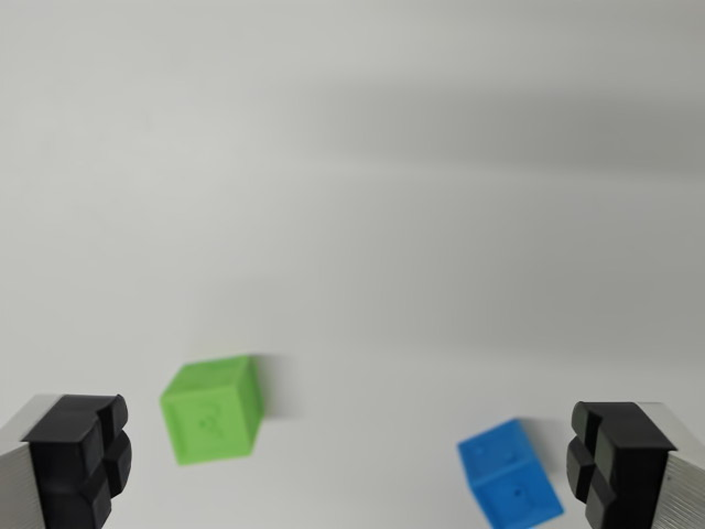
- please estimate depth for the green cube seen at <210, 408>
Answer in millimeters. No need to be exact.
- 389 mm.
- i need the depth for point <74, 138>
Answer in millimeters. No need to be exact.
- 392 mm.
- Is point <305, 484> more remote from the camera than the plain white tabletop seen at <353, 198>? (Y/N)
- Y.
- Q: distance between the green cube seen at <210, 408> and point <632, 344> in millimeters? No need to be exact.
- 315 mm.
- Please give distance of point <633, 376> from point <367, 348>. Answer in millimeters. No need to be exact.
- 206 mm.
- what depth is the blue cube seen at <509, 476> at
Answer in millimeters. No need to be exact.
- 405 mm.
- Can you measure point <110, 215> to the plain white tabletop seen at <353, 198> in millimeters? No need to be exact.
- 176 mm.
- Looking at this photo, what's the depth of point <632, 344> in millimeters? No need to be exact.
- 425 mm.
